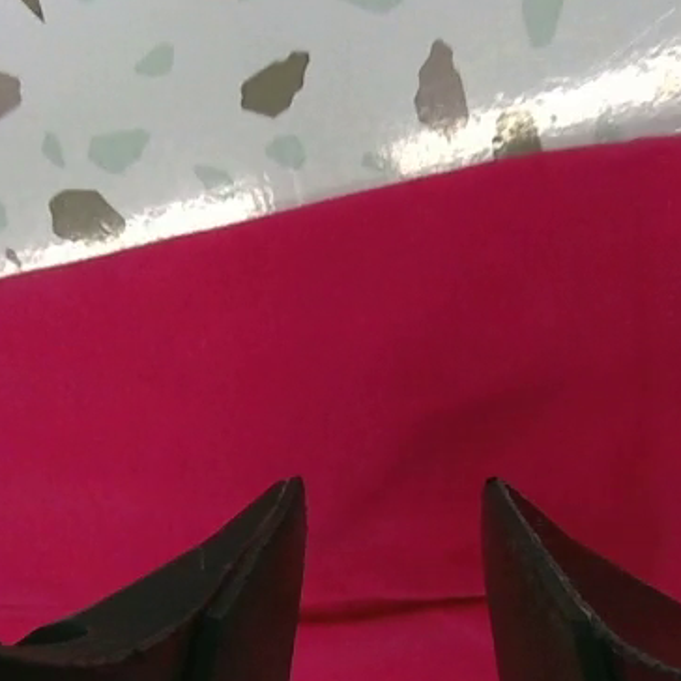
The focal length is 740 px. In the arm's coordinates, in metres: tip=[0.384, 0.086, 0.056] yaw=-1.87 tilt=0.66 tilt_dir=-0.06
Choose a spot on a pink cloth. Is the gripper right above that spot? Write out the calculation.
Pink cloth: at (536, 322)
Spot straight below the gripper: (420, 445)
Offset right in the picture: about 0.027 m
Offset up in the picture: about 0.031 m
Picture right, in the arm's axes = (cos(yaw), sin(yaw)) = (cos(-1.87), sin(-1.87)) = (-0.295, -0.956)
Picture up, in the arm's axes = (-sin(yaw), cos(yaw)) = (0.956, -0.295)
Move = offset right * picture right + offset up * picture up = 0.027 * (-0.295, -0.956) + 0.031 * (0.956, -0.295) = (0.022, -0.035) m
Target = tip + move = (0.384, 0.086) + (0.022, -0.035) = (0.406, 0.051) m
Distance to move = sqrt(0.022^2 + (-0.035)^2) = 0.041 m
Lined up (within 0.02 m)? 0.041 >= 0.02, so no
